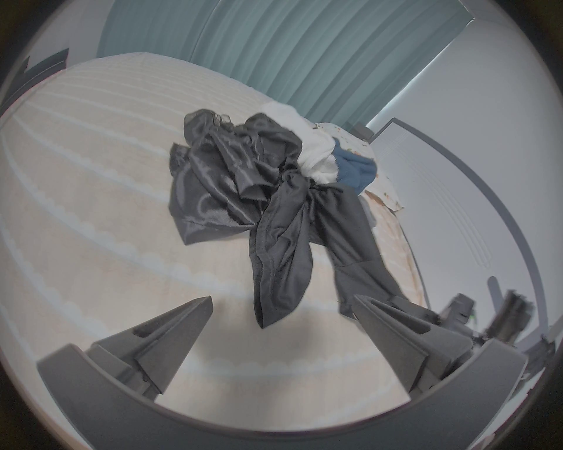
In the depth comparison of pixel x=167, y=240 and pixel x=276, y=124, the closer one is pixel x=167, y=240.
Pixel x=238, y=308 lies at roughly 5.5 in from the camera.
Between pixel x=237, y=133 and pixel x=246, y=149, the one lying at greater depth is pixel x=237, y=133.
Taking depth into account, pixel x=307, y=241 and pixel x=246, y=149 are 5.7 in apart.
The camera is separated from pixel x=161, y=164 by 6.9 in.
The distance between the lens and pixel x=307, y=241 is 8.2 in.
